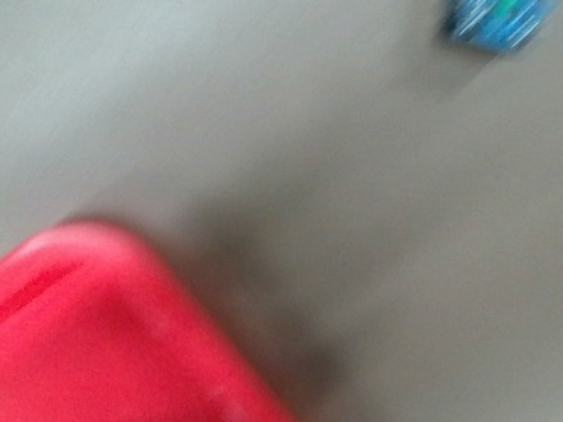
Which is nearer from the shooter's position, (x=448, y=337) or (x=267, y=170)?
(x=267, y=170)

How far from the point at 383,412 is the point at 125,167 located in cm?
17.9

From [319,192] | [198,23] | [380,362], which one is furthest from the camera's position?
[380,362]

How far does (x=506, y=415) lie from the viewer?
0.315 m

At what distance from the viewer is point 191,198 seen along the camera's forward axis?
263 mm

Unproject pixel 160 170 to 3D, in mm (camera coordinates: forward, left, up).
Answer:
(259, 54, 18)

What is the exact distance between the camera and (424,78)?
27.1cm

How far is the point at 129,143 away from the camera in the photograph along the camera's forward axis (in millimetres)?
254

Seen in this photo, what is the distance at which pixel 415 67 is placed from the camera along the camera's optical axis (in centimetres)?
27.0

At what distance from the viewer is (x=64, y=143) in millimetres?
250

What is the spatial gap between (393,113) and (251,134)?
0.216ft

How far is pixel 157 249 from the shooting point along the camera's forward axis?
0.265m

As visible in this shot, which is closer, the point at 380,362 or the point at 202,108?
the point at 202,108

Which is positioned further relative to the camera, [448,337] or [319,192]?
[448,337]

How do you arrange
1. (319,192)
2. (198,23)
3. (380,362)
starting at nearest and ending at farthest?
1. (198,23)
2. (319,192)
3. (380,362)

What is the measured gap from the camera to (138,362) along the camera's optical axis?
273 millimetres

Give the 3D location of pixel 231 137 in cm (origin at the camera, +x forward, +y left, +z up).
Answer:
(26.1, 2.2, 3.2)

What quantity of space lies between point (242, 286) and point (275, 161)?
60 mm

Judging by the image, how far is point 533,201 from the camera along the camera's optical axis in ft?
0.958

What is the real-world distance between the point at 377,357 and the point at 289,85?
14.0 cm

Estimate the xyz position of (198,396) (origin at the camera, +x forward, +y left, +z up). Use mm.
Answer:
(282, 41, -91)

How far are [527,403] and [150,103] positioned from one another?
0.816ft

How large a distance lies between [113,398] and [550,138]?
24.4 cm
